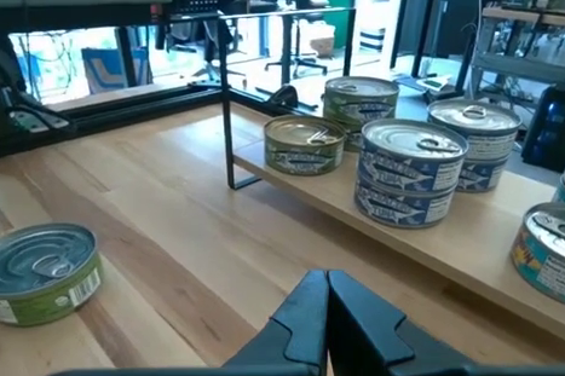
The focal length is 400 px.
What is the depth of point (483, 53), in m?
2.935
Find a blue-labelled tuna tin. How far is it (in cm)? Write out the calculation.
Location: (410, 158)
Edges: (363, 149), (461, 163)
Apparent size = sqrt((461 - 363)^2 + (163 - 149)^2) = 99 px
Real size: about 7.5 cm
Distance = focal length * real size / apparent size = 400 * 7.5 / 99 = 30.3 cm
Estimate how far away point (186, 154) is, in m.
0.531
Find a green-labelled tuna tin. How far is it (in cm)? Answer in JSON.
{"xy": [36, 272], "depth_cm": 28.6}
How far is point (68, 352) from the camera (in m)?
0.264
